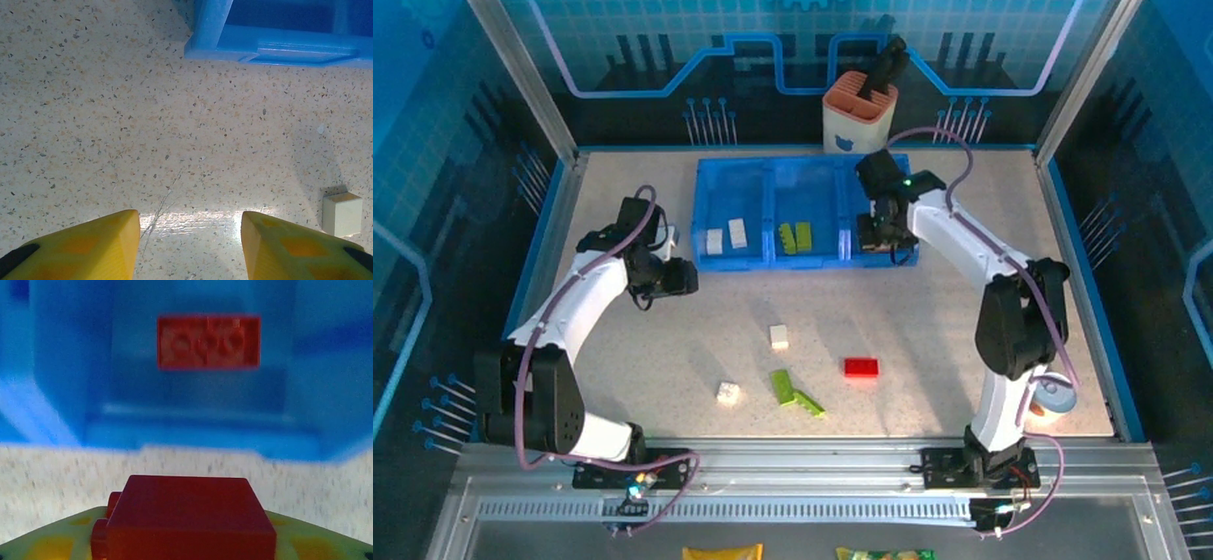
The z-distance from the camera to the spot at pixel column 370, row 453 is 8.6 in.
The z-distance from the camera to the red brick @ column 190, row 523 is 2.7 in.
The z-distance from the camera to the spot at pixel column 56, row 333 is 4.3 in.
